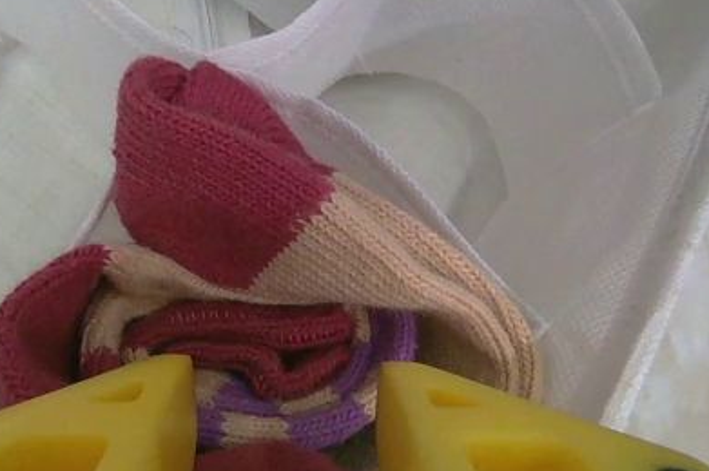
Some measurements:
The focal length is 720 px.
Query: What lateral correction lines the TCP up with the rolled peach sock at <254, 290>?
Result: Left: 0.4 centimetres.
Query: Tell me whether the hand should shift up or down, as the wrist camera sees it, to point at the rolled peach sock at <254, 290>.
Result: Up.
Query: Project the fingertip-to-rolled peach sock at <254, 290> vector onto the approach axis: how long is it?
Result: 0.7 centimetres.
